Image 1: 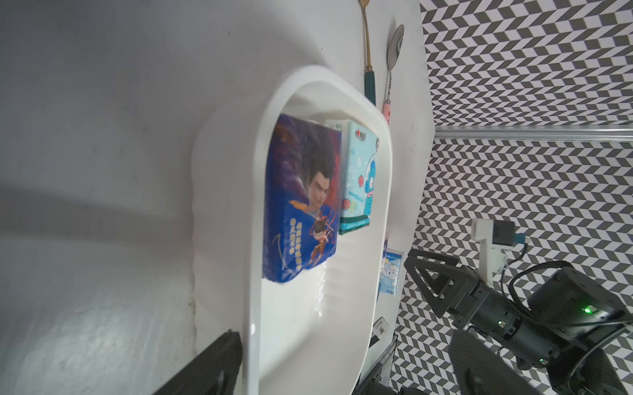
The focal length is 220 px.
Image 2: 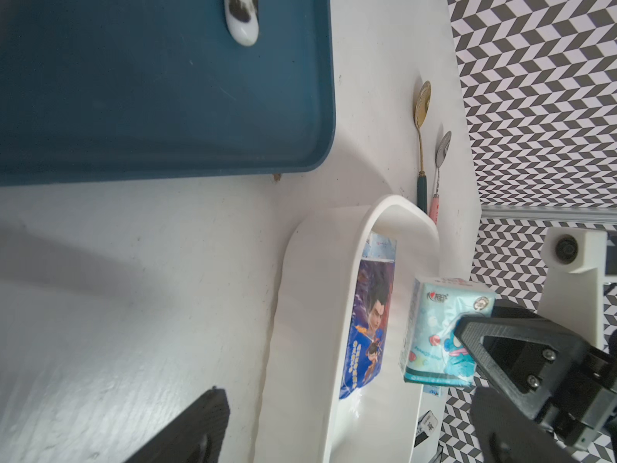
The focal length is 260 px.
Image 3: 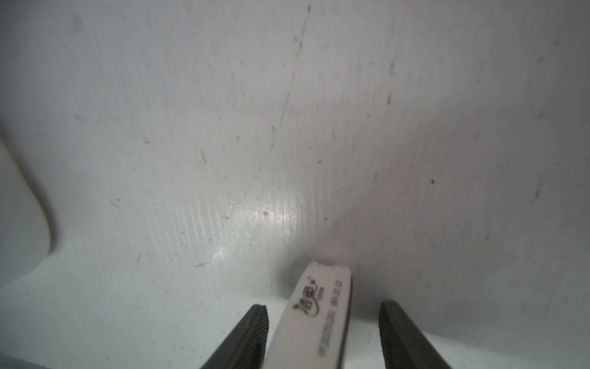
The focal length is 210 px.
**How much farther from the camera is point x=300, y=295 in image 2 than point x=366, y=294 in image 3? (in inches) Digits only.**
2.9

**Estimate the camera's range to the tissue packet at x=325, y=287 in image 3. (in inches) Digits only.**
3.0

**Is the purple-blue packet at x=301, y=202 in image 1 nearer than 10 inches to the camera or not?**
yes

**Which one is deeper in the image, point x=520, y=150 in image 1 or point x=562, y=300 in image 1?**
point x=520, y=150 in image 1

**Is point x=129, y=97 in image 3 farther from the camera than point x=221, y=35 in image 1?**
no

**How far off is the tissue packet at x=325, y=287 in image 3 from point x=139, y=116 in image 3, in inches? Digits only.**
3.9

